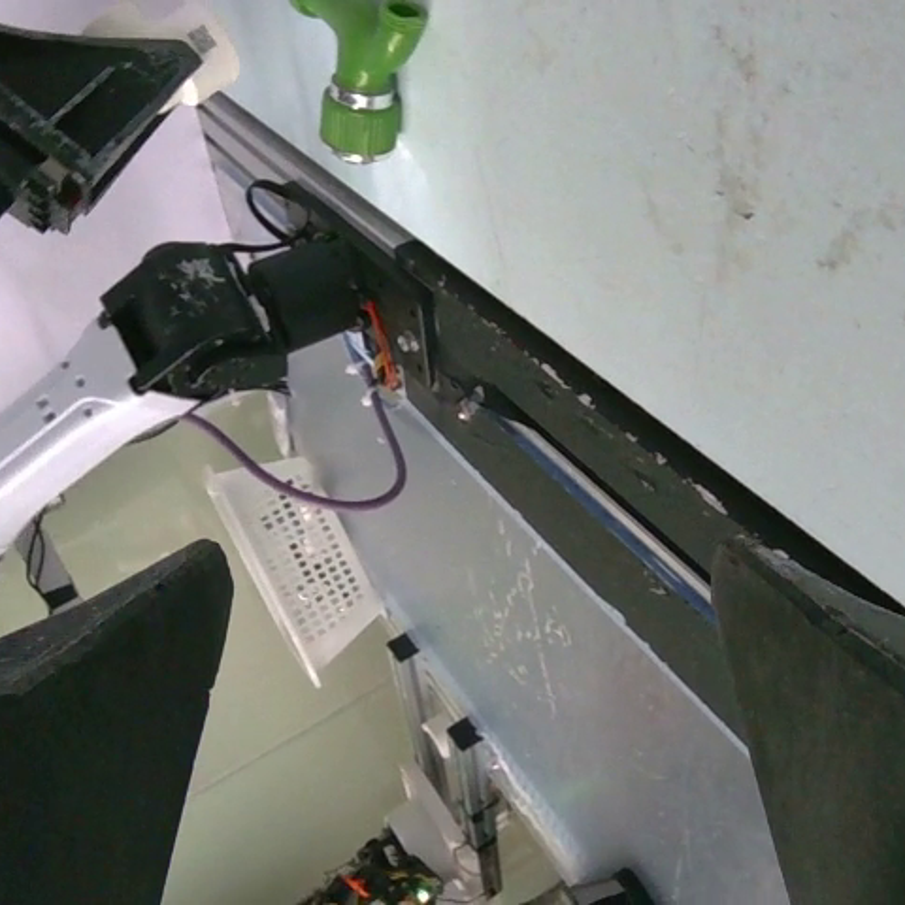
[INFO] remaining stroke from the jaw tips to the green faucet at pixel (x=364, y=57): 289 millimetres.
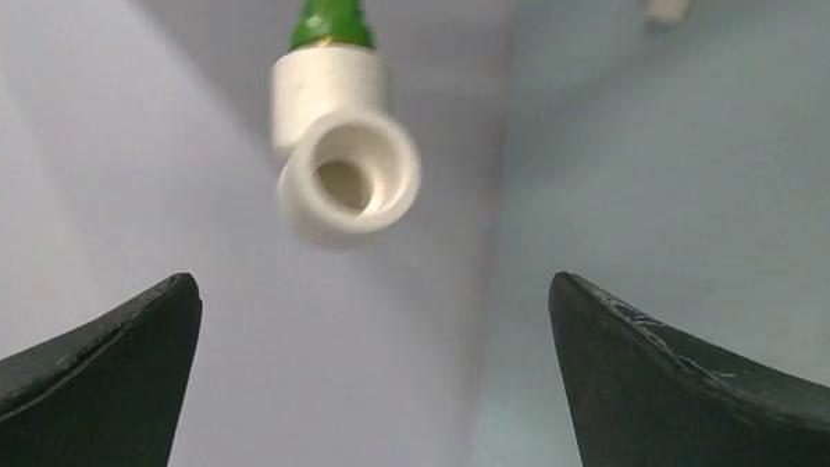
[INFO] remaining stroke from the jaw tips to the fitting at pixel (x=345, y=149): 37 millimetres.
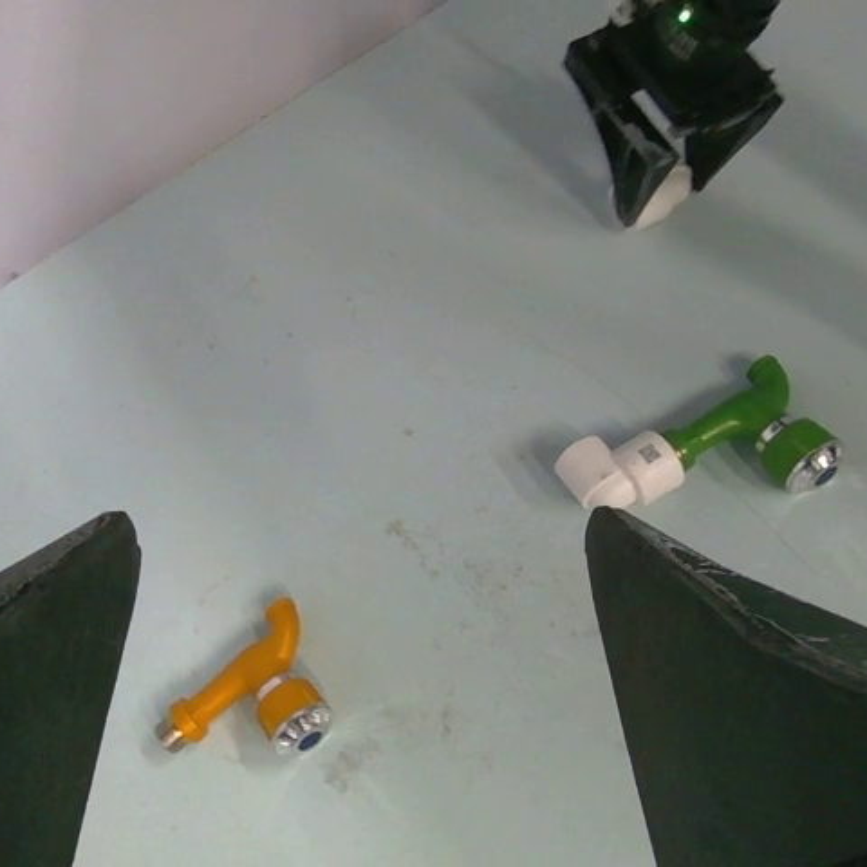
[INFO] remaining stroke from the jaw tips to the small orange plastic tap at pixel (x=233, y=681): 98 millimetres.
